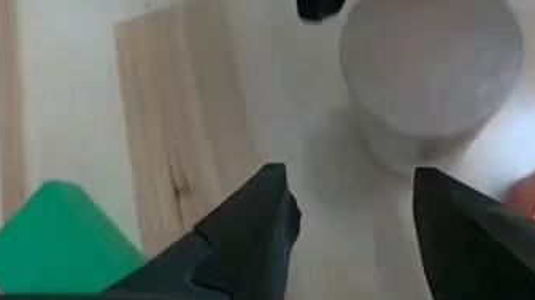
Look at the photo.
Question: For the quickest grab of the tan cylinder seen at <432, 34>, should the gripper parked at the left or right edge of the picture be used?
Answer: Right.

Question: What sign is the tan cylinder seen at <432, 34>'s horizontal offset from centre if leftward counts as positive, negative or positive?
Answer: Negative.

